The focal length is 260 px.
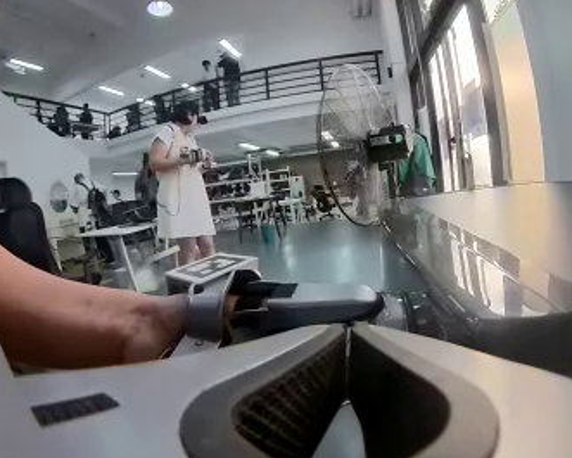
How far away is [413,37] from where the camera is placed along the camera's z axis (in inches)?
129.32

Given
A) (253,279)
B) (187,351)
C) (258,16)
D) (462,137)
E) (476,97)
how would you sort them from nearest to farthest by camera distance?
(187,351) → (253,279) → (476,97) → (462,137) → (258,16)

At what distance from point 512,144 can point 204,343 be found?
214.0cm

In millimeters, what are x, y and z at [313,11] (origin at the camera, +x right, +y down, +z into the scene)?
(375, -4979, 4830)

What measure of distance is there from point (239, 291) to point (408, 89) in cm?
495.3

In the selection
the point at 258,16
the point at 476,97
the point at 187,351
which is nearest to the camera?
the point at 187,351

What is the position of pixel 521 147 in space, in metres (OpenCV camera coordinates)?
(1.586, -0.538, 1.261)

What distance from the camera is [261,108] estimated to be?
5687 mm

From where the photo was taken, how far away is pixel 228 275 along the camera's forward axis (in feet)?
0.743

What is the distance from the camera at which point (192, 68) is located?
5.877 metres

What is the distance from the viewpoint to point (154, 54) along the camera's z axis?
18.698 feet

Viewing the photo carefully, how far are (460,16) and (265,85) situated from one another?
4807mm

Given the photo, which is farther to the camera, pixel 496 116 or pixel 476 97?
pixel 476 97

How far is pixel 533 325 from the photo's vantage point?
68 millimetres

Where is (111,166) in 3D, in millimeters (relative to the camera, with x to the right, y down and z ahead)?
(-5187, -1662, 7224)

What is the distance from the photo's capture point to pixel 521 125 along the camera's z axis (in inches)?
47.52

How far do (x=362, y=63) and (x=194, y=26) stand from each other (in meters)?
4.139

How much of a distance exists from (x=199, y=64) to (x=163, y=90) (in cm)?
125.3

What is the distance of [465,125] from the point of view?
202.2 centimetres

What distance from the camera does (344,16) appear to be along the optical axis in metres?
4.782

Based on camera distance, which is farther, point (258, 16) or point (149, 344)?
point (258, 16)

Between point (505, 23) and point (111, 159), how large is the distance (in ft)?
29.084

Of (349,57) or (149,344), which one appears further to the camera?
(349,57)
